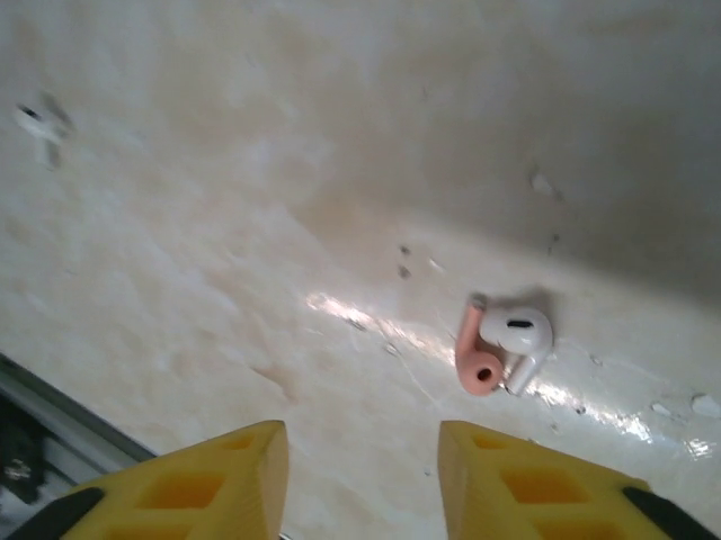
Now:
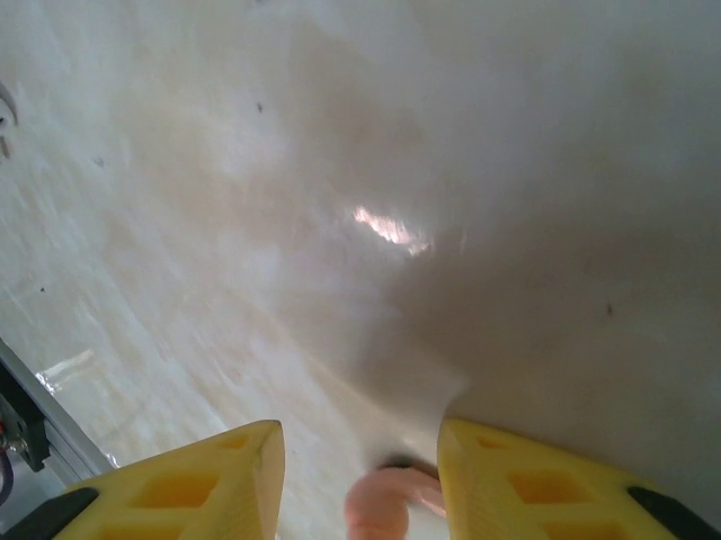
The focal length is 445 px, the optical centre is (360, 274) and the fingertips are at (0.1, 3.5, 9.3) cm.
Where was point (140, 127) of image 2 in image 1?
[173, 99]
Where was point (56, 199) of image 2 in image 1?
[97, 181]
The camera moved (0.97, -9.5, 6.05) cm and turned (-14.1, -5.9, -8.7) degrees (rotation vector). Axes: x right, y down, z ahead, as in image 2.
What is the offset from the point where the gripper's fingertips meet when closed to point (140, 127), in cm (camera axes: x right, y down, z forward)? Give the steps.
In image 1: (173, 99)
Lens distortion: small
Corrected for the turn = (173, 99) rotated by (14.1, 5.9, 8.7) degrees = (242, -62)
Disparity in y = -62 - 127 = -189 px
Pixels from centre = -62 - 274 = -336 px
Depth = (focal length · move down - pixels from centre · move ahead) / disparity = (445 · (-9.5) - (-336) · 6.05) / (-189) = (-4227.5 - (-2032.8)) / (-189) = -2194.7 / (-189) = 11.6 cm
Right of the camera = (x - centre x) · depth / focal length = (140 - 360) · 11.6 / 445 = -5.7 cm
Down from the camera = (y - centre y) · depth / focal length = (127 - 274) · 11.6 / 445 = -3.8 cm
Offset = (right, down, depth) - fingertips = (-5.7, -3.8, 11.6) - (0.1, 3.5, 9.3) = (-5.8, -7.3, 2.3) cm
Between the fingers? no
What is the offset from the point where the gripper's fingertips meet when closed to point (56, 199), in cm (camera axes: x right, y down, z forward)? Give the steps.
In image 1: (97, 181)
Lens distortion: small
Corrected for the turn = (97, 181) rotated by (14.1, 5.9, 8.7) degrees = (160, 28)
Disparity in y = 28 - 199 = -171 px
Pixels from centre = 28 - 274 = -246 px
Depth = (focal length · move down - pixels from centre · move ahead) / disparity = (445 · (-9.5) - (-246) · 6.05) / (-171) = (-4227.5 - (-1488.3)) / (-171) = -2739.2 / (-171) = 16.0 cm
Right of the camera ≈ -11.1 cm
Down from the camera ≈ -2.7 cm
Offset = (right, down, depth) - fingertips = (-11.1, -2.7, 16.0) - (0.1, 3.5, 9.3) = (-11.2, -6.2, 6.7) cm
Between the fingers? no
